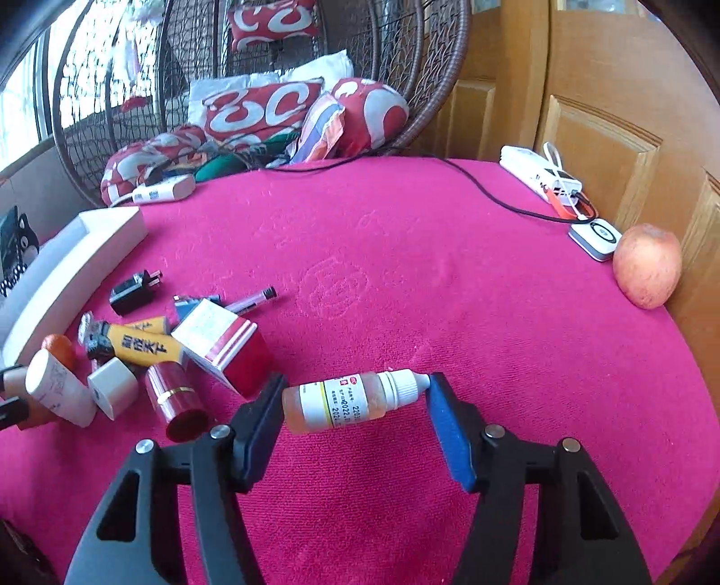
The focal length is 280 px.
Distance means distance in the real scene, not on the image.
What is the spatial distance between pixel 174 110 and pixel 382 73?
697 mm

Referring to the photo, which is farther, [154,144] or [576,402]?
[154,144]

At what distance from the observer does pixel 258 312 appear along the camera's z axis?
0.192 meters

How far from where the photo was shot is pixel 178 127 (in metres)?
0.648

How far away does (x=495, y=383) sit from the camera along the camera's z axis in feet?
0.483

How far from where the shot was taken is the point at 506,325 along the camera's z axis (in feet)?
0.576

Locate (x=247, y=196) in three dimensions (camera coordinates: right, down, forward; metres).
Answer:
(-0.145, -0.143, 0.330)

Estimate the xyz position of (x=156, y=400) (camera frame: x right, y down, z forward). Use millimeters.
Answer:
(-108, 52, 114)

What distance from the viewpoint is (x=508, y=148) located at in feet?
1.216

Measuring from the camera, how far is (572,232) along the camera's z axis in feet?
0.801

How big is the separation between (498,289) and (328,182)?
0.257m

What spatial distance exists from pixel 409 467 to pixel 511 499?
82mm

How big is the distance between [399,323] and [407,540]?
0.132 meters

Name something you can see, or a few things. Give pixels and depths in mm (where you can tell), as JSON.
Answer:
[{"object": "apple", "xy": [647, 266]}, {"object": "small dropper bottle", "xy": [342, 403], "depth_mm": 104}]

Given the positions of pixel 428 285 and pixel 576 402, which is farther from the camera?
pixel 428 285

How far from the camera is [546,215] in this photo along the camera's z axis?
0.926ft

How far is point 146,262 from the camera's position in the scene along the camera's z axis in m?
0.247
